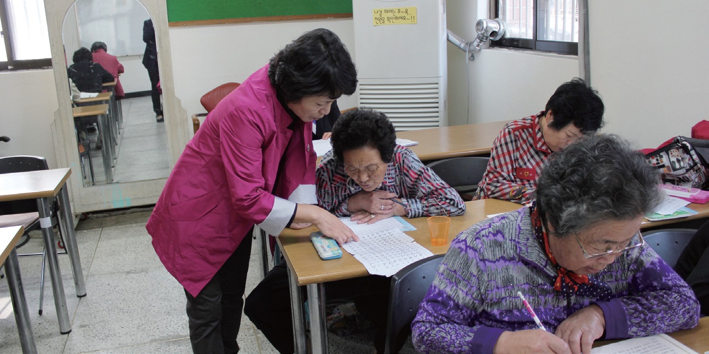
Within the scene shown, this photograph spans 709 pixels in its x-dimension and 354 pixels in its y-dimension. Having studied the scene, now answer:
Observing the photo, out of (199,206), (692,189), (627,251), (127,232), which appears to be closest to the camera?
(627,251)

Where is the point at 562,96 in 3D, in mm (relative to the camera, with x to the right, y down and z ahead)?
(826, -320, 2207)

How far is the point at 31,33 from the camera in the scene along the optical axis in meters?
4.45

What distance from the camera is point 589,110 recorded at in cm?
214

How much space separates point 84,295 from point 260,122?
2.17 metres

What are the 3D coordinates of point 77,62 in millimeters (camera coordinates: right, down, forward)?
(-2077, -863, 4168)

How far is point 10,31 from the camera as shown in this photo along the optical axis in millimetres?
4387

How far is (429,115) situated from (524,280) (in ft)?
11.1

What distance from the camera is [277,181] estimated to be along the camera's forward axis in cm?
199

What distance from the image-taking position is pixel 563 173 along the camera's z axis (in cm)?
108

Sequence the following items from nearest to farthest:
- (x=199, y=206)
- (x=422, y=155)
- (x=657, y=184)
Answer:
(x=657, y=184), (x=199, y=206), (x=422, y=155)

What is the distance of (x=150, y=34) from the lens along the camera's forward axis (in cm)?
427

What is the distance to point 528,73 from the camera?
12.5ft

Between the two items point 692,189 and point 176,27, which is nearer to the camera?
point 692,189

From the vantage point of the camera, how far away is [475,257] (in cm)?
120

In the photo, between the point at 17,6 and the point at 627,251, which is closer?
the point at 627,251

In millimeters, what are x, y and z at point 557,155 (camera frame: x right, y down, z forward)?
(415, -45, 1134)

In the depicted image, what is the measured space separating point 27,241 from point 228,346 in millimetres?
1984

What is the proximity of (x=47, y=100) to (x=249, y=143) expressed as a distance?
353 cm

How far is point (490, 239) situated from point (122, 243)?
3431 millimetres

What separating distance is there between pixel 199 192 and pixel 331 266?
1.62 feet

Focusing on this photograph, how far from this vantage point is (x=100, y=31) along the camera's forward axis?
4141 mm

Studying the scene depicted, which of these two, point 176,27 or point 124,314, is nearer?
point 124,314
